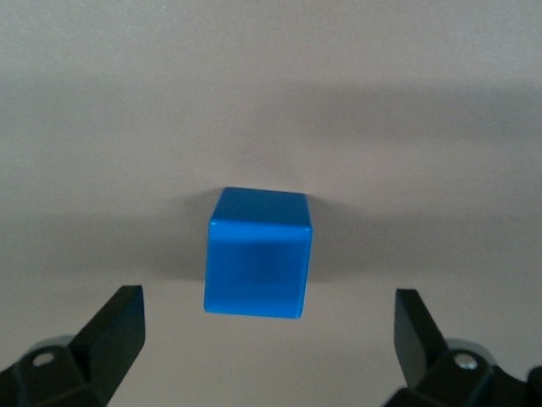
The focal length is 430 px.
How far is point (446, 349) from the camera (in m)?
0.113
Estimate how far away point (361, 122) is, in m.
0.242
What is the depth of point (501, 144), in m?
0.249
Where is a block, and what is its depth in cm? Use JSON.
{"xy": [257, 254], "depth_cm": 20.4}
